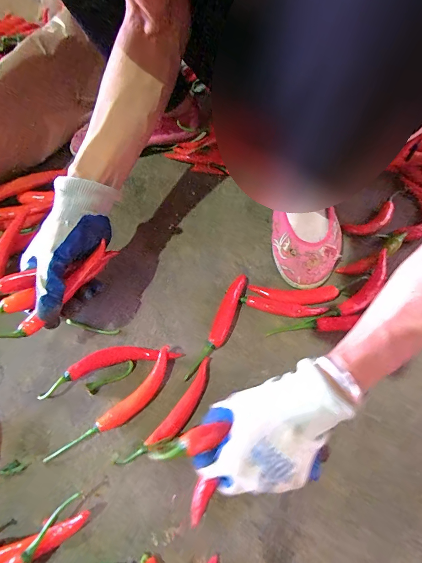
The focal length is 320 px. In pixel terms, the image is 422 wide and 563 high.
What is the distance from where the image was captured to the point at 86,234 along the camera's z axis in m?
0.34

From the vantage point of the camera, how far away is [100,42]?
381mm

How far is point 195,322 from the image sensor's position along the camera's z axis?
405 millimetres

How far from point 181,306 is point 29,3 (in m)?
0.69

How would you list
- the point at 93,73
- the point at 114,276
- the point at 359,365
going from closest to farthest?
the point at 359,365, the point at 114,276, the point at 93,73

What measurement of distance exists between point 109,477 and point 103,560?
0.211 feet

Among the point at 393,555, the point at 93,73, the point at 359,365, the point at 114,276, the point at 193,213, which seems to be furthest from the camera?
the point at 93,73

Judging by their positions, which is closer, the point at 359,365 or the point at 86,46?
the point at 359,365

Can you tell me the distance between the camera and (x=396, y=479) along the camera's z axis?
0.34m

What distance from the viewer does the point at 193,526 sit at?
0.30 m

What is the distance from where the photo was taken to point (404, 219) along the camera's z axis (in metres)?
0.52

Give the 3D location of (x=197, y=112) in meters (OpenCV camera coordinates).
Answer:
(-0.022, -0.283, 0.531)

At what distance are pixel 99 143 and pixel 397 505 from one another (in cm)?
48.2

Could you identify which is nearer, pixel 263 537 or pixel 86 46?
pixel 263 537

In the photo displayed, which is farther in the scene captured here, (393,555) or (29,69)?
(29,69)

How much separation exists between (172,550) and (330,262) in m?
0.36

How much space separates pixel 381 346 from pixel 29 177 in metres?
0.51

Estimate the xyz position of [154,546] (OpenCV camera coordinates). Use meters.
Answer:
(-0.053, 0.247, 0.296)

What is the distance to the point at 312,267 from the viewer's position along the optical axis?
1.355ft

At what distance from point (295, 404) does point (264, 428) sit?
0.03m

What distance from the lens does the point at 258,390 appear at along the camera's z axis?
293 millimetres

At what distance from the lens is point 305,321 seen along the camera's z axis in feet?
1.32

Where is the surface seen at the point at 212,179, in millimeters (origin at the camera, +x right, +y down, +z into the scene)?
(2, -167, 520)
